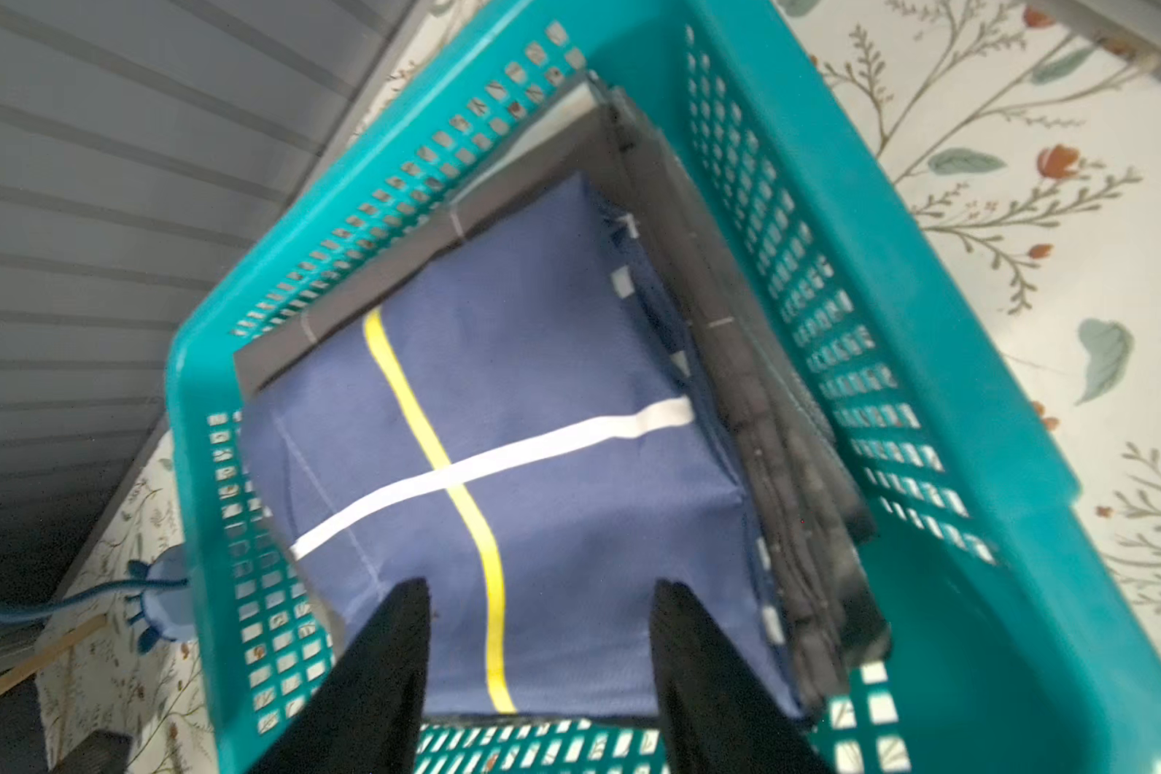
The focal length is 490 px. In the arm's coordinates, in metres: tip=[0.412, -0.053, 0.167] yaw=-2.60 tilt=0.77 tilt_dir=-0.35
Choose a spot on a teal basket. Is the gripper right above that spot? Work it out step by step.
Teal basket: at (1020, 680)
Going straight down, the gripper lands at: (671, 525)
Gap right in the image ≈ 0.081 m
Gap up in the image ≈ -0.022 m
Image right, in the arm's axes = (cos(yaw), sin(yaw)) = (cos(-2.60), sin(-2.60)) = (-0.857, -0.516)
Image up, in the arm's axes = (-sin(yaw), cos(yaw)) = (0.516, -0.857)
Move = gap right · image right + gap up · image up = 0.081 · (-0.857, -0.516) + (-0.022) · (0.516, -0.857) = (-0.081, -0.023) m
New position = tip + move = (0.412, -0.053) + (-0.081, -0.023) = (0.331, -0.076) m
Length of the move = √((-0.081)² + (-0.023)²) = 0.084 m
Lined up (within 0.02 m)? 0.084 ≥ 0.02, so no
